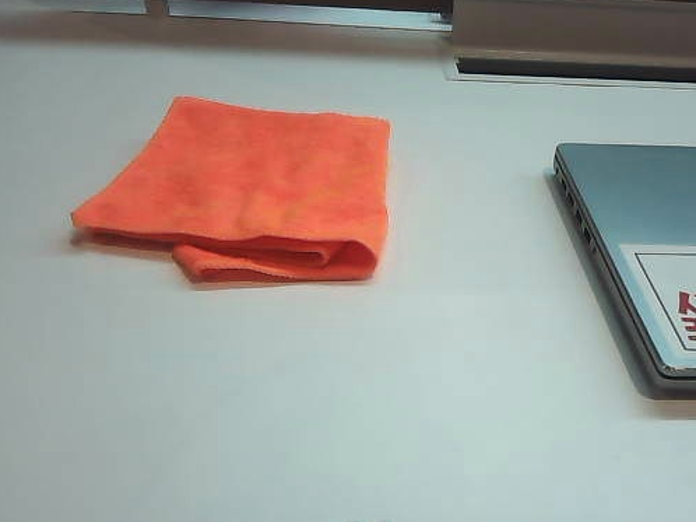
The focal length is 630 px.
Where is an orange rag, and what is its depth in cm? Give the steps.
Position in the image: (253, 198)
Edge pixels: (110, 180), (387, 210)
Size in the image = sqrt((387 - 110)^2 + (210 - 180)^2) = 279 px
Physical size ≈ 16.5 cm
Distance from the camera = focal length * physical size / size in the image = 630 * 16.5 / 279 = 37.3 cm
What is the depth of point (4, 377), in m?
0.27
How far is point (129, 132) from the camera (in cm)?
46.7
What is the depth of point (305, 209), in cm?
36.8
